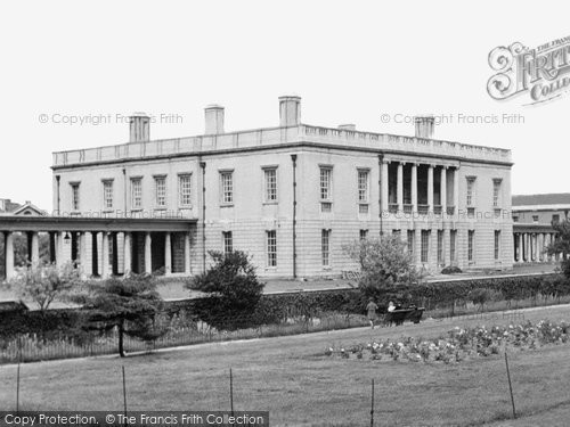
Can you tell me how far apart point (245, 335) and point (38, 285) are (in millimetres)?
7377

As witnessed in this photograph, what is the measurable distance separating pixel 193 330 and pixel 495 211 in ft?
140

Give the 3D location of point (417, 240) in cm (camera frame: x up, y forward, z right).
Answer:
(-171, 7008, 832)

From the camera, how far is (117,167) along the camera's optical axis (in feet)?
237

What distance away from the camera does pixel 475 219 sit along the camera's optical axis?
76.4m

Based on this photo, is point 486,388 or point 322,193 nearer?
point 486,388

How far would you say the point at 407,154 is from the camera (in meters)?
69.5

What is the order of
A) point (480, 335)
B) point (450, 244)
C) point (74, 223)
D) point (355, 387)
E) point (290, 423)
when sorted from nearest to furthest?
point (290, 423) < point (355, 387) < point (480, 335) < point (74, 223) < point (450, 244)

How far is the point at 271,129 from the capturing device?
63329mm

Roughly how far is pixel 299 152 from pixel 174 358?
31.5 m

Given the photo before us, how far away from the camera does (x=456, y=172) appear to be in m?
74.2

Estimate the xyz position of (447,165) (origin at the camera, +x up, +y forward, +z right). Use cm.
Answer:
(314, 7342, 1066)

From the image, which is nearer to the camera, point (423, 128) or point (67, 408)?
point (67, 408)

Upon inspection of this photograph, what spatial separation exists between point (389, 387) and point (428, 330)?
1303cm

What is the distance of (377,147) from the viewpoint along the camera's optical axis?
6711 cm

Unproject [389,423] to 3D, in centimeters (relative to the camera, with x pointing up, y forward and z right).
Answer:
(-379, 2021, 188)

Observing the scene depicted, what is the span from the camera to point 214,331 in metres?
40.7

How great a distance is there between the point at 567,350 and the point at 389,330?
872 centimetres

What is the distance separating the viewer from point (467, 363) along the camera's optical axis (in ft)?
93.6

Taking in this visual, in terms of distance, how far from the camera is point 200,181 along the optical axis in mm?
66954

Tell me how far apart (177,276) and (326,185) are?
1009cm

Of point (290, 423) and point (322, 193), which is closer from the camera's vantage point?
point (290, 423)

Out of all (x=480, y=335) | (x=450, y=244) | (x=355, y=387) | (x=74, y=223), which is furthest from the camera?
(x=450, y=244)
